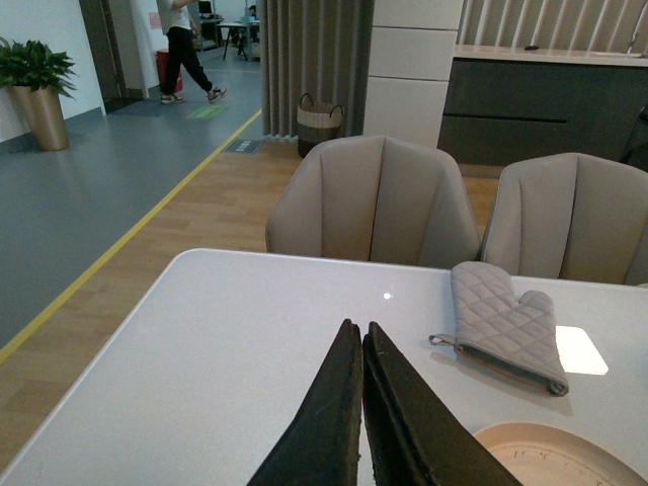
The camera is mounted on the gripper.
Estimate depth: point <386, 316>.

25.5 inches.

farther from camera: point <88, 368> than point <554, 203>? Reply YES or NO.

NO.

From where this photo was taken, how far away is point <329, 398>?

2.8 inches.

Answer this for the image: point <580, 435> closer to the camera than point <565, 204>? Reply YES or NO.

YES.

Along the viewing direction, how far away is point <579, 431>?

18.6 inches.

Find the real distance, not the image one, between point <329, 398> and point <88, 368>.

22.9 inches.

